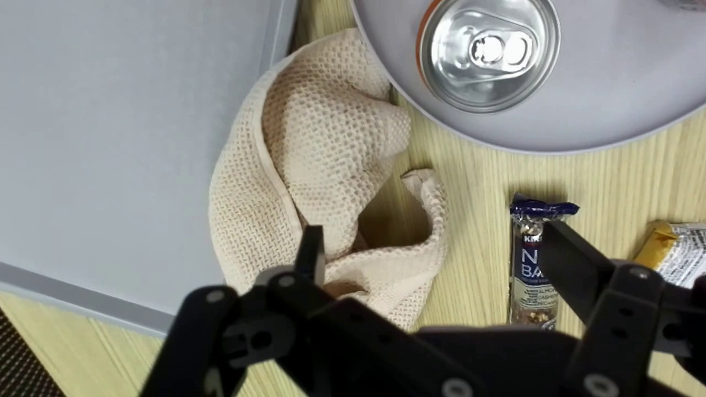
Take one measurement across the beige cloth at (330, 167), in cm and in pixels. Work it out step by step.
Physical span: about 14.6 cm
Edge pixels: (225, 145), (442, 192)
Span in pixels = sqrt((442 - 225)^2 + (192 - 145)^2) = 222 px
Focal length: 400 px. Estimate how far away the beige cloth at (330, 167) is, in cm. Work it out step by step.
Depth = focal length * physical span / span in pixels = 400 * 14.6 / 222 = 26.3 cm
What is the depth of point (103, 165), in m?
0.330
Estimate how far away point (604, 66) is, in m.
0.252
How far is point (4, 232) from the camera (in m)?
0.377
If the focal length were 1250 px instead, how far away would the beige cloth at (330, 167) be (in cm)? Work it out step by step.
Depth = focal length * physical span / span in pixels = 1250 * 14.6 / 222 = 82.2 cm
